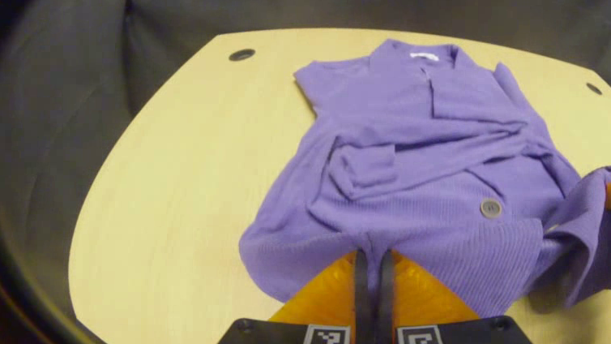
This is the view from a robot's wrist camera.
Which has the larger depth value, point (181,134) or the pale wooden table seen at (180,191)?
point (181,134)

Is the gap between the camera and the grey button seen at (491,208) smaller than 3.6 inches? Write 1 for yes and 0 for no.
0

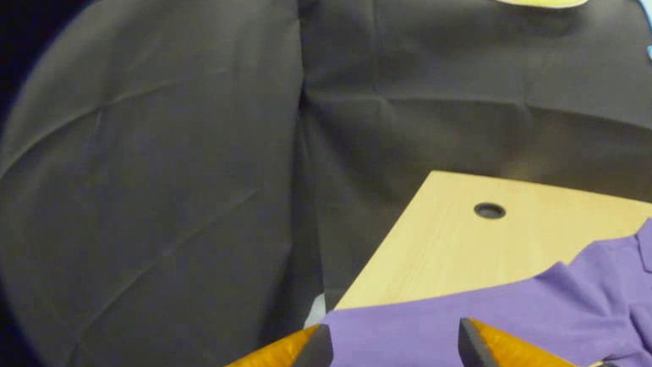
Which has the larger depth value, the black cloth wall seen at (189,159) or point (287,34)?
point (287,34)

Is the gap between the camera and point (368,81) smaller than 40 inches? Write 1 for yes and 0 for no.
1

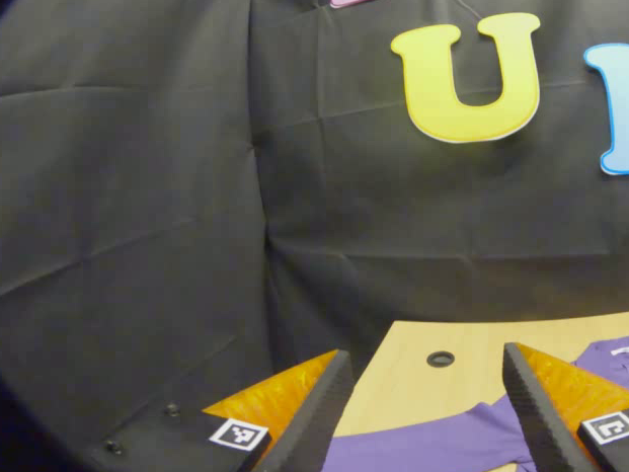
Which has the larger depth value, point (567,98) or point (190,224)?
point (190,224)

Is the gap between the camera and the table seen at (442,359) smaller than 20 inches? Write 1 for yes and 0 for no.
0

